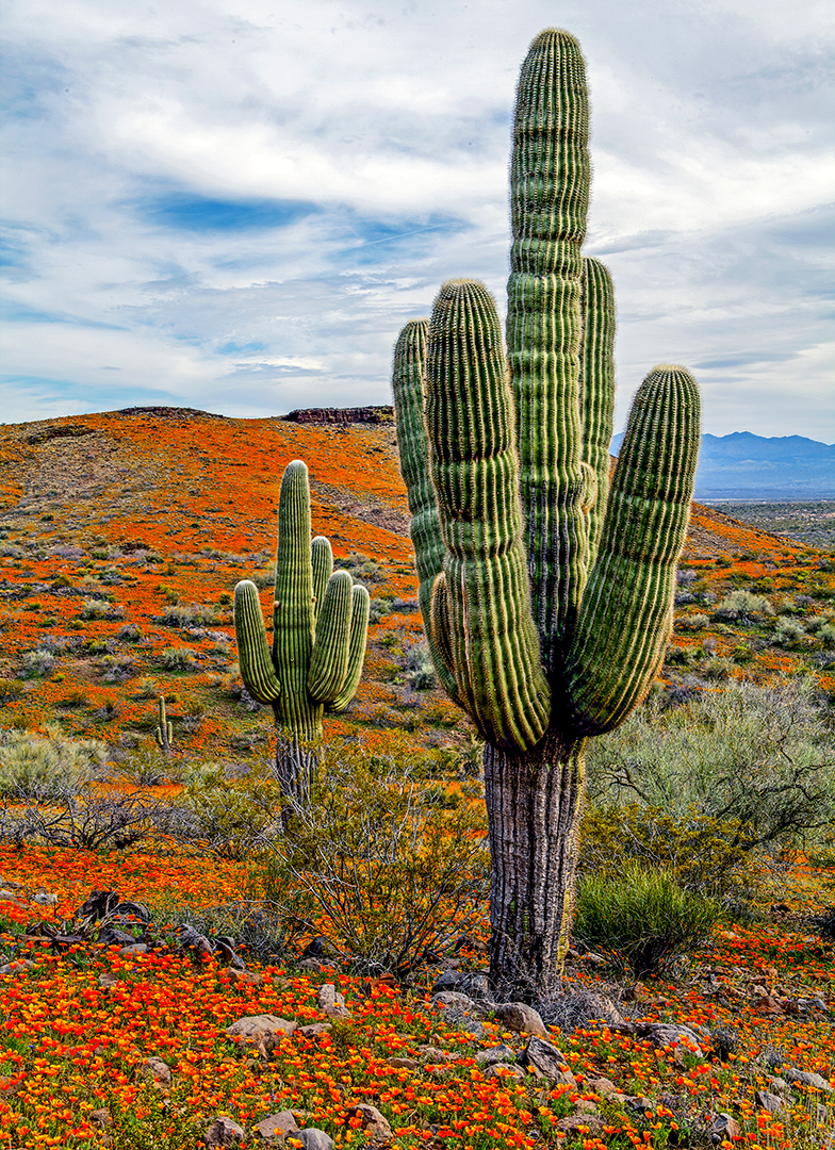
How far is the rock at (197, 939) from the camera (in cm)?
567.6
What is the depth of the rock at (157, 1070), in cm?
376.4
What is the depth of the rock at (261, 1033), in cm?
426.6
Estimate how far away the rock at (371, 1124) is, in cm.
353.0
